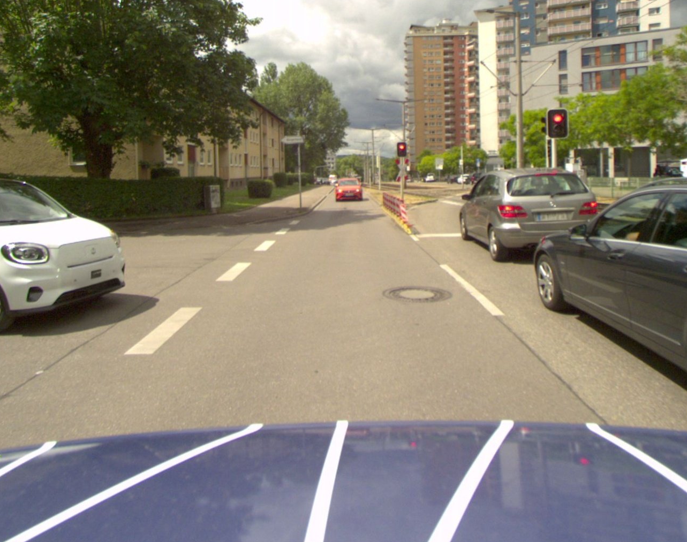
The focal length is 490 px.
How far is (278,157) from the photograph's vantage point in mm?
69411

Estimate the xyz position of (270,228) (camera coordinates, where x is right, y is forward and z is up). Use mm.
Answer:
(-2375, 15691, 1403)

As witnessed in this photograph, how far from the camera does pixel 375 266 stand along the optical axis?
8931 mm

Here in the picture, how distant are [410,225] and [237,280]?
8.05m

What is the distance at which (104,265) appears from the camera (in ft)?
18.5

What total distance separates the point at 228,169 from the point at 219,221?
2583 cm

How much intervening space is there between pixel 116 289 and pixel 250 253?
4.83 meters

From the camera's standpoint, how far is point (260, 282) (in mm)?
7809

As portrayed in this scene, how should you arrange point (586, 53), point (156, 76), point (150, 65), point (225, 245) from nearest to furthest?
point (225, 245)
point (150, 65)
point (156, 76)
point (586, 53)

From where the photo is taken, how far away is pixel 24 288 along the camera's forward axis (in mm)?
4810

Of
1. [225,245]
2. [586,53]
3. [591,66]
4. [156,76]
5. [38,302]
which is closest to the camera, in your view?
[38,302]

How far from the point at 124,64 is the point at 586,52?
180ft

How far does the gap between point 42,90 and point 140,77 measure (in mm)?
3049

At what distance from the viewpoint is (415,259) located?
9.49 meters

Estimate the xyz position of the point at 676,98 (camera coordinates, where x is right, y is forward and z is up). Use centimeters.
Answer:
(1749, 2439, 901)

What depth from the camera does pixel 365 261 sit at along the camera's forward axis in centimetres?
928

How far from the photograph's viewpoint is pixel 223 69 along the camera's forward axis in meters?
16.4

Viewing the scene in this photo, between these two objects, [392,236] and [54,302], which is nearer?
[54,302]

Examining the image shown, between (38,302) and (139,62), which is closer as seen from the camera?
(38,302)

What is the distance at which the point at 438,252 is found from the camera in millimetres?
10188

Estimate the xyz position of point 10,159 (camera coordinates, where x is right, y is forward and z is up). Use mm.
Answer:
(-16818, 23910, 5638)

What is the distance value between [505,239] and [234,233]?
8629 millimetres

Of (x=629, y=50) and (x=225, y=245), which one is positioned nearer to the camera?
(x=225, y=245)
